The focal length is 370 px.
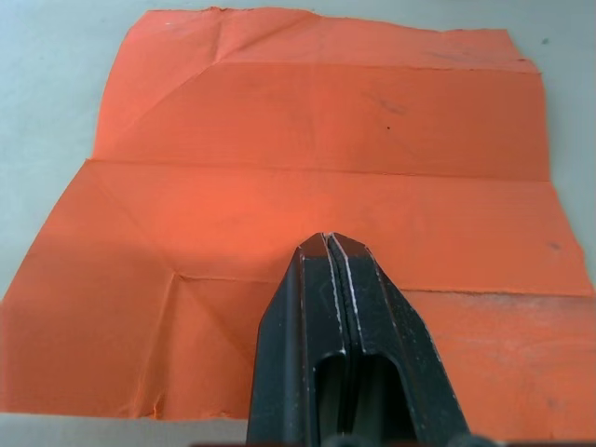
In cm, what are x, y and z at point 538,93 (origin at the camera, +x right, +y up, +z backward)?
(8.6, 4.6, -13.0)

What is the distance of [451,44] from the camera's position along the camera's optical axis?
0.463ft

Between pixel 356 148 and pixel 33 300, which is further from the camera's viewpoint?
pixel 356 148

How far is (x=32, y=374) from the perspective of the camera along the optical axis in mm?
81

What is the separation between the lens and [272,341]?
0.210 feet

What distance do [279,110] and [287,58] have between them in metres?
0.02

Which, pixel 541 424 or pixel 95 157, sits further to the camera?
pixel 95 157

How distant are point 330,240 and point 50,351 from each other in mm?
70

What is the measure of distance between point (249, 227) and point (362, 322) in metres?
0.05

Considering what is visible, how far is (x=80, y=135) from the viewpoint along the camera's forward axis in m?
0.13

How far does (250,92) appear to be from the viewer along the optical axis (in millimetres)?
128

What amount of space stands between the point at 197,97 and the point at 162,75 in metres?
0.02

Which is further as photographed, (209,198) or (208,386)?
(209,198)

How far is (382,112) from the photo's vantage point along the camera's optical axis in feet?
0.41

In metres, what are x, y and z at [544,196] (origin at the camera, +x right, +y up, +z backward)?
(0.077, 0.008, -0.114)

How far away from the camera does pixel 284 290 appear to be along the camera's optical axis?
0.07m

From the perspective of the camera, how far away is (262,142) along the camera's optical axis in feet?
0.40

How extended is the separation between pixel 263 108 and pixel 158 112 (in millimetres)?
36

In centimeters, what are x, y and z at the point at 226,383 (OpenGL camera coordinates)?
(-1.6, -3.7, -8.3)

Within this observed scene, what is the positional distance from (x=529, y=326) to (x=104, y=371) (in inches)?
4.13

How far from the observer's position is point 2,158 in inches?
5.03
